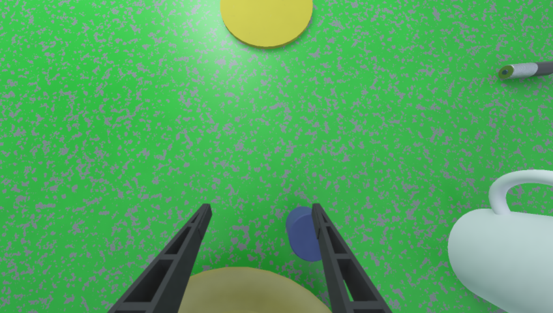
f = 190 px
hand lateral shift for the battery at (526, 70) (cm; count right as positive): 26.6
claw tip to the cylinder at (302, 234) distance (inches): 1.5
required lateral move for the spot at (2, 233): left
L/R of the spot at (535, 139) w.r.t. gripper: right
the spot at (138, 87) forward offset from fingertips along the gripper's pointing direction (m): 0.114
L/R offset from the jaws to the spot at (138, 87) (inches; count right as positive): -5.4
